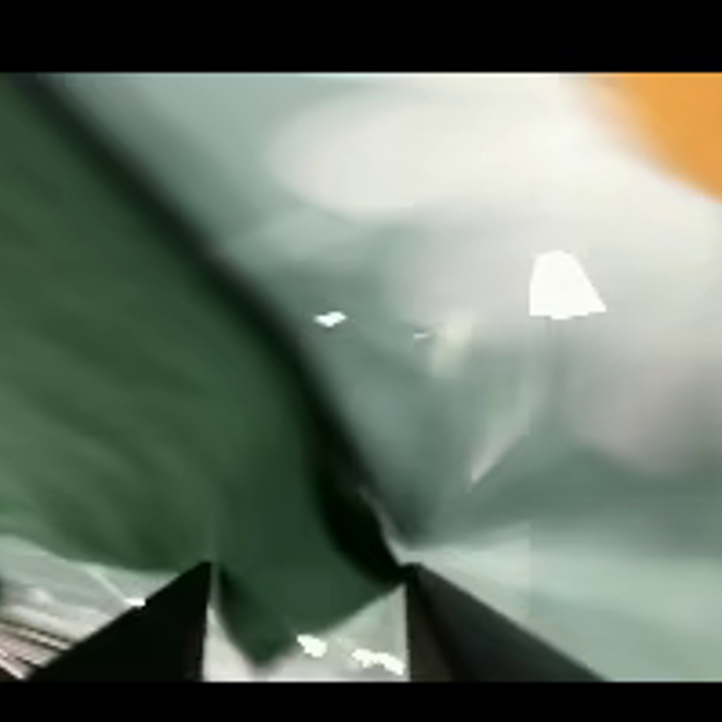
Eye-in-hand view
* **pixel (x=694, y=654) vs pixel (x=633, y=223) depth delta (millimeters):** 73
* **pixel (x=375, y=302) vs pixel (x=429, y=437) farther:** pixel (x=429, y=437)
* **depth to pixel (x=375, y=335) (millimeters):** 143
* **camera-to-pixel (x=393, y=357) distance (millimeters):** 146
* **distance from camera to pixel (x=502, y=364) (millimeters):** 137
